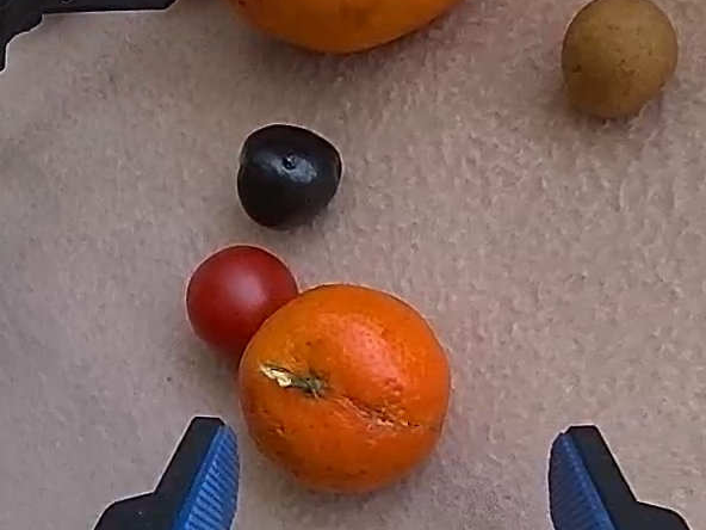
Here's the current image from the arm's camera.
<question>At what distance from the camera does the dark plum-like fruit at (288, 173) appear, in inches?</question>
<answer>around 6.2 in</answer>
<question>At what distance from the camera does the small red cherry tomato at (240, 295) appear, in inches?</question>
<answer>around 6.0 in</answer>
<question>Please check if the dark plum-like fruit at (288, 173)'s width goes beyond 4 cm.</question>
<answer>no</answer>
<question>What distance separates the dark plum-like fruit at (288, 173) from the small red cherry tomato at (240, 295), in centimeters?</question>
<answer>around 2.8 cm</answer>
